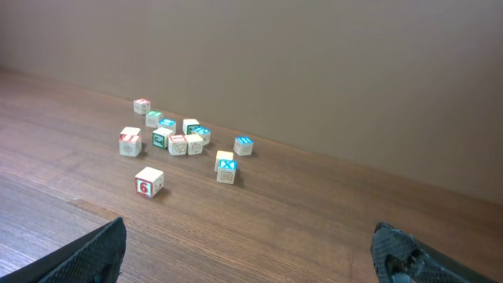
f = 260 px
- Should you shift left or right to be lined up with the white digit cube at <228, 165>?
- Left.
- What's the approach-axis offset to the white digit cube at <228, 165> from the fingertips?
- 31 cm.
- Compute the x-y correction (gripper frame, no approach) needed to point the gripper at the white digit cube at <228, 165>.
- Left 4 cm and down 15 cm.
